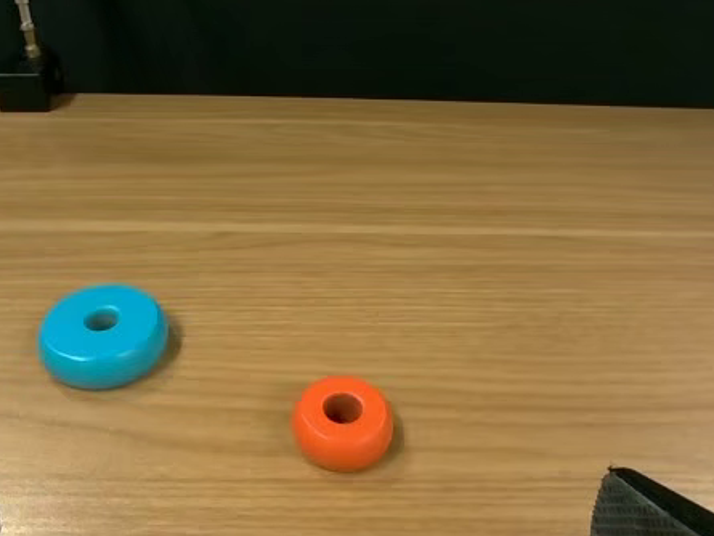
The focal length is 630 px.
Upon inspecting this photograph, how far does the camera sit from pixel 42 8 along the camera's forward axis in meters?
0.645

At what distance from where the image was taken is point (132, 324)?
0.297 meters

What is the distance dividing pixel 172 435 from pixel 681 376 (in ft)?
0.844

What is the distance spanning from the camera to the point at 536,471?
277mm

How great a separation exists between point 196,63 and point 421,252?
0.420 meters

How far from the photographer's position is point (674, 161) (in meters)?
0.549

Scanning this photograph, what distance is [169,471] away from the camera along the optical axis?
0.841 ft

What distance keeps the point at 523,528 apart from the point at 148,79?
62.4 centimetres

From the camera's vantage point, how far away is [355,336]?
13.24 inches

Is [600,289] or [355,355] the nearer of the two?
[355,355]

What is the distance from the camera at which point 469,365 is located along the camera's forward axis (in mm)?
326

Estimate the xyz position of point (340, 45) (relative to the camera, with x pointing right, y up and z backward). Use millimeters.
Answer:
(-18, 242, -683)

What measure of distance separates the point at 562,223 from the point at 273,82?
0.390 m

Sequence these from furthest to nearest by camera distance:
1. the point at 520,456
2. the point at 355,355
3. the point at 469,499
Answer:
the point at 355,355
the point at 520,456
the point at 469,499

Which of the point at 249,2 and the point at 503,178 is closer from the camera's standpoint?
the point at 503,178

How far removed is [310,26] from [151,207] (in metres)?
0.344

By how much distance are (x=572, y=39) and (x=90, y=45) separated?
0.525 meters

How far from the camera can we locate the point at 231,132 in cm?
52.8

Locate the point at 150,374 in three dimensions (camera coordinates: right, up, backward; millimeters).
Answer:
(-102, -53, -299)

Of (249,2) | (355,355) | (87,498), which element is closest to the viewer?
(87,498)

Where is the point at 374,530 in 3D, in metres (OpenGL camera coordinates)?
(0.007, -0.103, -0.245)

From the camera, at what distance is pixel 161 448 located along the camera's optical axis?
0.265 m

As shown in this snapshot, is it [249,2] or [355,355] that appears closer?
[355,355]
